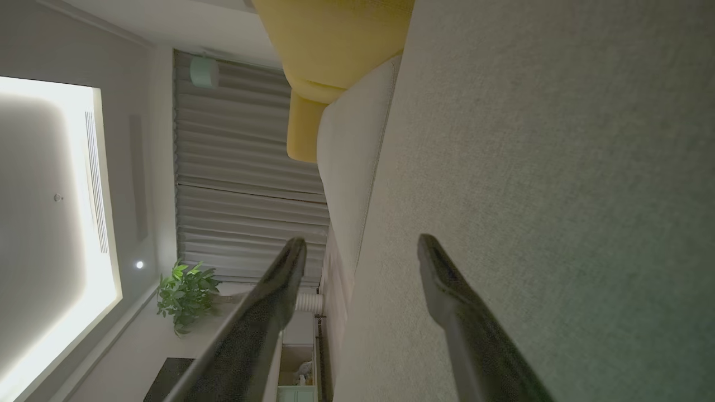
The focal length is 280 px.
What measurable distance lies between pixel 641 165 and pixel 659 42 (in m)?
0.042

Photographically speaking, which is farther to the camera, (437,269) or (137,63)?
(137,63)

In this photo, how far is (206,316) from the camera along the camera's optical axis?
10.928 ft

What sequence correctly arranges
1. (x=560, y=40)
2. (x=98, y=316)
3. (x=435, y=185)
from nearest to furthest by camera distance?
1. (x=560, y=40)
2. (x=435, y=185)
3. (x=98, y=316)

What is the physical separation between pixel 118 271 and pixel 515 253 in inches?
149.61

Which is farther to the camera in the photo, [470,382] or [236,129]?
[236,129]

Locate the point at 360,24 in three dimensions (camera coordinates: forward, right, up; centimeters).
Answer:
(51.6, 0.5, 37.8)

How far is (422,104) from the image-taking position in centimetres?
26.2

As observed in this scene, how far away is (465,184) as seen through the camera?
0.594 ft

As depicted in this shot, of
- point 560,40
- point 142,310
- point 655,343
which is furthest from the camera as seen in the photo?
point 142,310

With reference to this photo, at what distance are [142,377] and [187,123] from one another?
278.3 centimetres

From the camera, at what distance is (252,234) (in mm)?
3896

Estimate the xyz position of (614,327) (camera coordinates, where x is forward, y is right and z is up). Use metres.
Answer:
(0.098, 0.094, -0.038)

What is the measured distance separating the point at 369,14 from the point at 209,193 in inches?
146.15

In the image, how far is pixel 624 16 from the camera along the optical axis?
9.8 centimetres

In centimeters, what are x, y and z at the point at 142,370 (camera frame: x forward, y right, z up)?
(251.8, -202.8, -138.1)

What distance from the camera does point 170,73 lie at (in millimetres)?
3049

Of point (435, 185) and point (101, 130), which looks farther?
point (101, 130)

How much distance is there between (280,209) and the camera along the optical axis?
385.7 centimetres

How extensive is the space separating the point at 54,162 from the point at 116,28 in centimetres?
128.0

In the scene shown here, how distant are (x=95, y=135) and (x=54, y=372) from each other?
78.71 inches

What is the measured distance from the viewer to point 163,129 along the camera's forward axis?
3.214 metres

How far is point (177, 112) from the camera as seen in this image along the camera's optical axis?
3.274m
